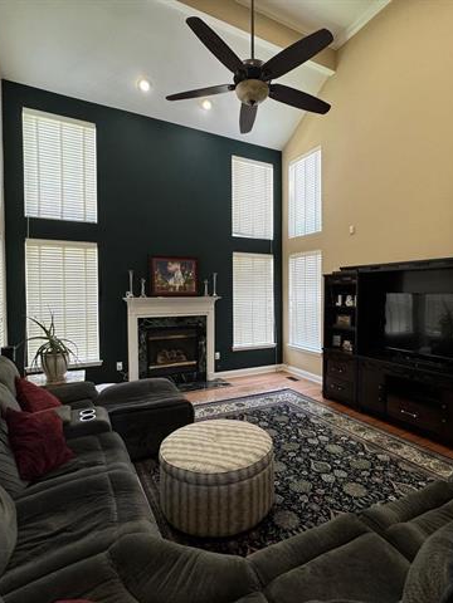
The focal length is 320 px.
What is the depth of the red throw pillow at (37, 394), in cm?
248.4
